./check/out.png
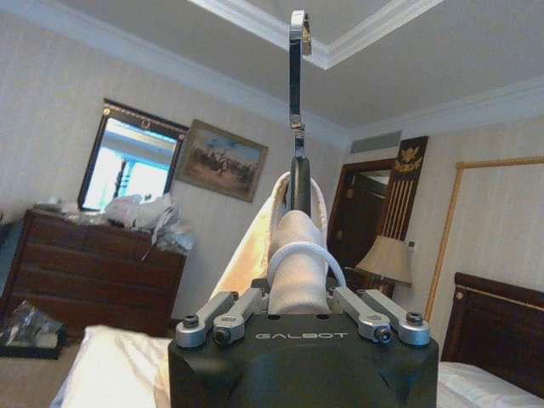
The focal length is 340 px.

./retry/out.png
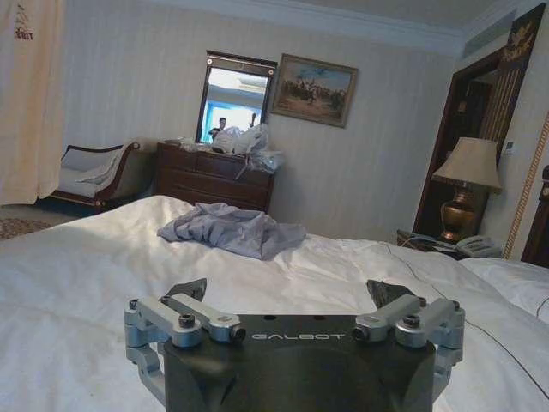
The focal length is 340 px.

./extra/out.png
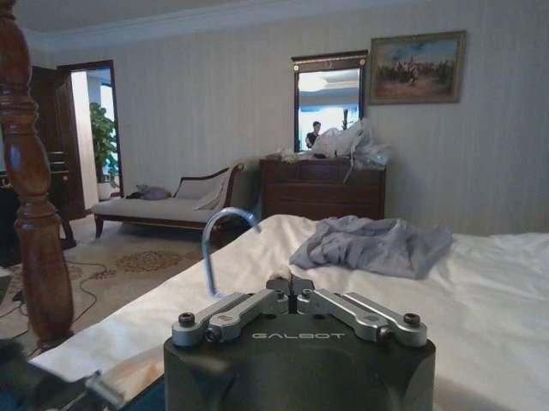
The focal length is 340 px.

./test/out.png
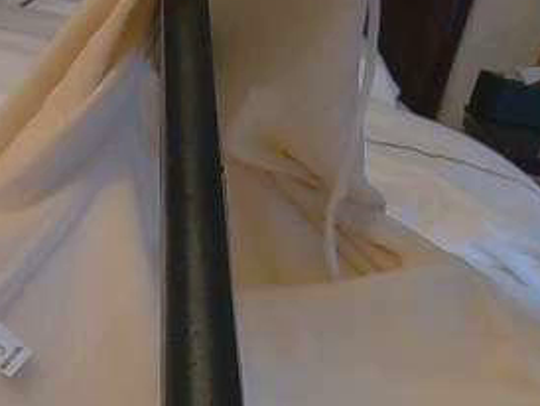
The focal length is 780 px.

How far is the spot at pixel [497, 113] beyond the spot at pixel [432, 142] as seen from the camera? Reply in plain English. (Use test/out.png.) I'd say 0.67 m.
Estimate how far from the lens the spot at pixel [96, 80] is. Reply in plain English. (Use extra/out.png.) Close to 4.45 m.
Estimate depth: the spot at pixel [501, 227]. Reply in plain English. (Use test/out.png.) It's 0.79 m away.
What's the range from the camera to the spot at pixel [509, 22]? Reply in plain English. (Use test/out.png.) It's about 1.84 m away.
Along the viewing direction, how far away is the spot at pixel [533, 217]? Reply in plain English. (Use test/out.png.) 0.85 m from the camera.
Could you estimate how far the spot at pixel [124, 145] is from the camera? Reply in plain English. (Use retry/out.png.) The camera is 3.00 m from the spot at pixel [124, 145].
